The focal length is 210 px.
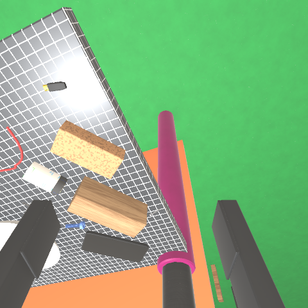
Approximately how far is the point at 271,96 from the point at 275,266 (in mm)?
1752

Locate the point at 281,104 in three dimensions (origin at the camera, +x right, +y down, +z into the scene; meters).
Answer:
(0.696, -0.268, 1.169)

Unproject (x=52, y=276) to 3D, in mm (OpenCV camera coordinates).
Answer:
(-276, 333, 569)

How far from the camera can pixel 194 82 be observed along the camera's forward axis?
3.639 feet

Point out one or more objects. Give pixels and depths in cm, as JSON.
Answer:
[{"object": "bolt", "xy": [80, 225], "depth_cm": 42.7}, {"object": "battery", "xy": [45, 178], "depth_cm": 33.9}, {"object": "phone", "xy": [114, 246], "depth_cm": 47.2}, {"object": "plug", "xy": [54, 86], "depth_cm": 27.9}, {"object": "box", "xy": [87, 150], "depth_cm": 30.7}, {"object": "block", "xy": [108, 207], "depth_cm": 34.8}]

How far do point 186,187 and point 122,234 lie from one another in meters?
0.542

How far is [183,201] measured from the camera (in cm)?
63.6

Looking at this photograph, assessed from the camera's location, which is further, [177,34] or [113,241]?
[177,34]

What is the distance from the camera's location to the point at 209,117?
3.987 feet

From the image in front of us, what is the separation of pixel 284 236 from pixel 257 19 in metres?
1.685

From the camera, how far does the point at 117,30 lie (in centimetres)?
98.3

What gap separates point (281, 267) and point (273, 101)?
1.762 m

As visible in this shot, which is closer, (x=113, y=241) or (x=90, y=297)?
(x=113, y=241)

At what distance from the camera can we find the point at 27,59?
0.267 metres

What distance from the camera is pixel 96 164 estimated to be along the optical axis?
322mm

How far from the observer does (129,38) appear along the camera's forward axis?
100.1cm

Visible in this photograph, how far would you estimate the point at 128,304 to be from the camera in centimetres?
64.4

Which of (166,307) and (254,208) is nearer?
(166,307)
